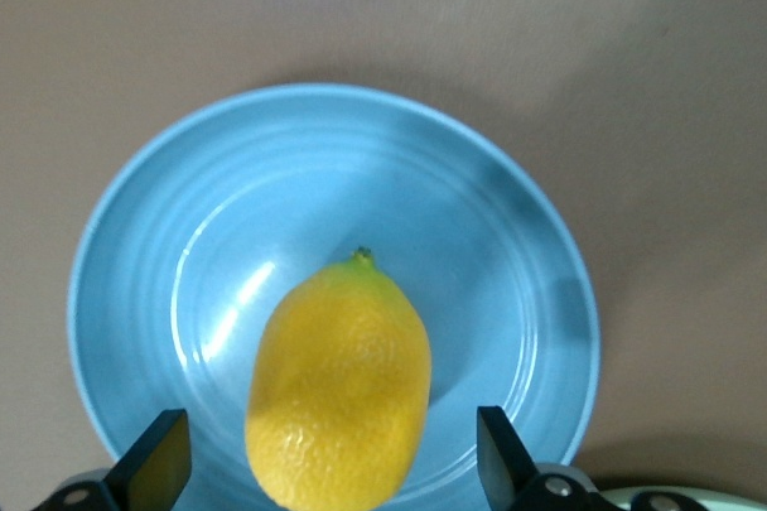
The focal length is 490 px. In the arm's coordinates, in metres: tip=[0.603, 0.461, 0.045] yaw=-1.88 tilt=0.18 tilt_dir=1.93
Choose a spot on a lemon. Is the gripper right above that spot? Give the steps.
Lemon: pixel (339, 390)
Going straight down, the gripper lands at: (334, 414)
Offset right in the picture ≈ 0.006 m
Offset up in the picture ≈ 0.020 m
Picture right, in the arm's axes = (cos(yaw), sin(yaw)) = (cos(-1.88), sin(-1.88)) = (-0.304, -0.953)
Picture up, in the arm's axes = (-sin(yaw), cos(yaw)) = (0.953, -0.304)
Move = offset right × picture right + offset up × picture up = 0.006 × (-0.304, -0.953) + 0.020 × (0.953, -0.304) = (0.017, -0.012) m
Target = tip + move = (0.603, 0.461) + (0.017, -0.012) = (0.620, 0.449) m
Distance to move = √(0.017² + (-0.012)²) = 0.021 m
Lined up (within 0.02 m)? 0.021 ≥ 0.02, so no
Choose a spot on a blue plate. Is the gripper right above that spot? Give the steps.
Blue plate: pixel (135, 261)
Going straight down, the gripper lands at: (334, 414)
Offset right in the picture ≈ -0.081 m
Offset up in the picture ≈ 0.044 m
Picture right, in the arm's axes = (cos(yaw), sin(yaw)) = (cos(-1.88), sin(-1.88)) = (-0.304, -0.953)
Picture up, in the arm's axes = (-sin(yaw), cos(yaw)) = (0.953, -0.304)
Move = offset right × picture right + offset up × picture up = -0.081 × (-0.304, -0.953) + 0.044 × (0.953, -0.304) = (0.067, 0.064) m
Target = tip + move = (0.603, 0.461) + (0.067, 0.064) = (0.670, 0.525) m
Distance to move = √(0.067² + 0.064²) = 0.093 m
Lined up (within 0.02 m)? 0.093 ≥ 0.02, so no
